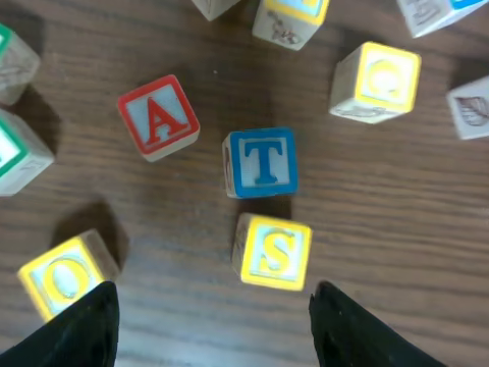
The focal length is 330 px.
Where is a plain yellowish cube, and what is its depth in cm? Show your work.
Location: (378, 72)
Edges: (334, 75), (416, 91)
Span in the image = sqrt((416 - 334)**2 + (91 - 75)**2) = 84 px
Actual span ~ 4.1 cm
Distance from the camera = focal length * actual span / span in the image = 330 * 4.1 / 84 = 16.1 cm
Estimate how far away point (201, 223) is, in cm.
17.9
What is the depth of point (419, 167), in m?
0.192
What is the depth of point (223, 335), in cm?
17.9
